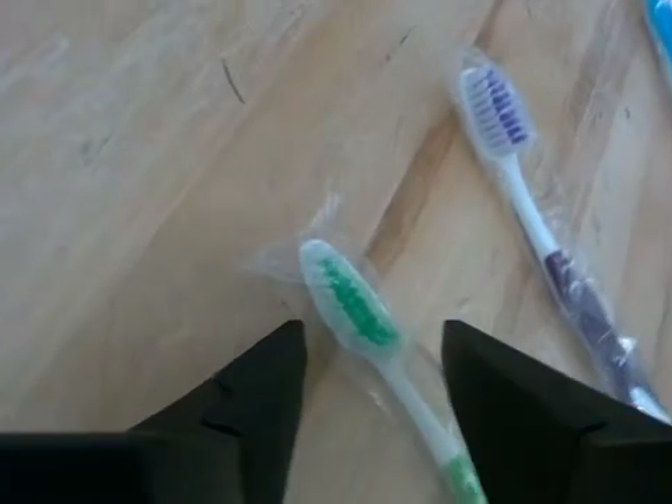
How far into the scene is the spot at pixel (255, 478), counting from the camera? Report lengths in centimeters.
6.6 centimeters
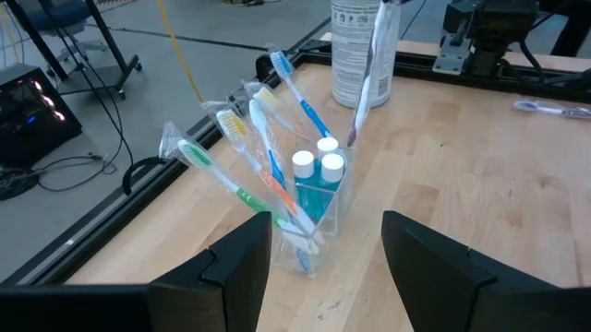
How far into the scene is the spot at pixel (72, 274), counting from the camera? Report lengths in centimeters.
33.9 centimeters
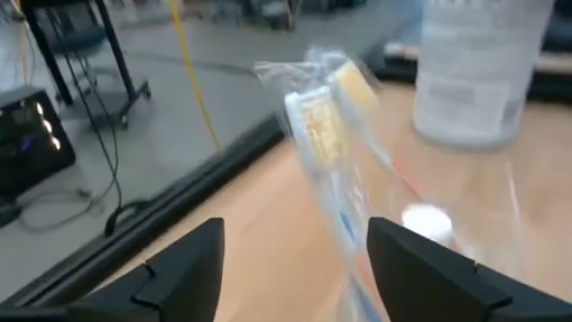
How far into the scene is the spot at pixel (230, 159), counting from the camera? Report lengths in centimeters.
38.7 centimeters
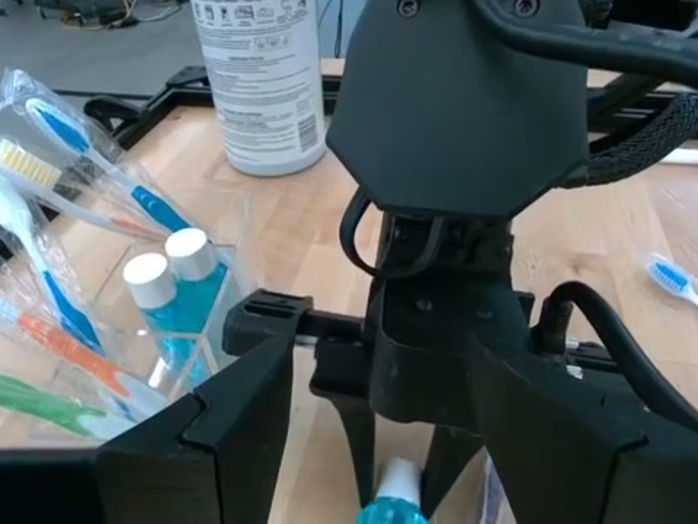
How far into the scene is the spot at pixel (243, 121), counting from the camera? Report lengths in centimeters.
43.0 centimeters
